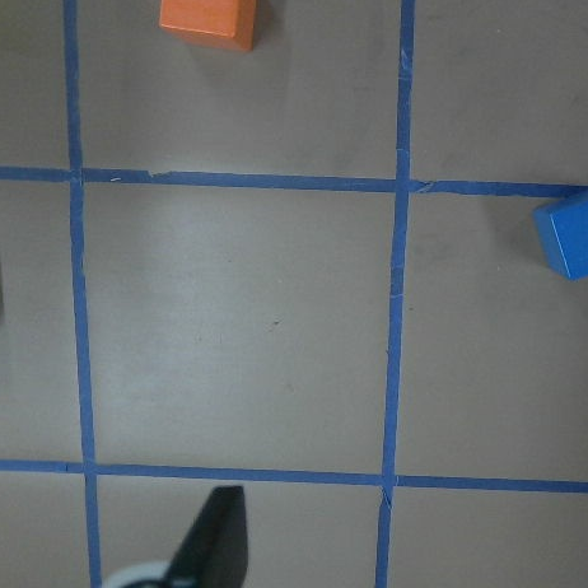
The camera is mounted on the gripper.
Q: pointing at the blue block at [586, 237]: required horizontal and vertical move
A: right 12.7 cm / up 6.1 cm
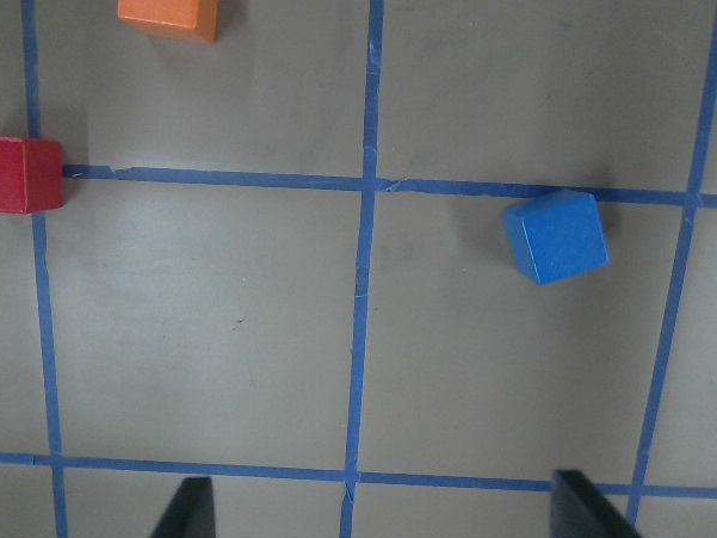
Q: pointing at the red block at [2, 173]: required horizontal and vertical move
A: left 23.1 cm / up 10.8 cm
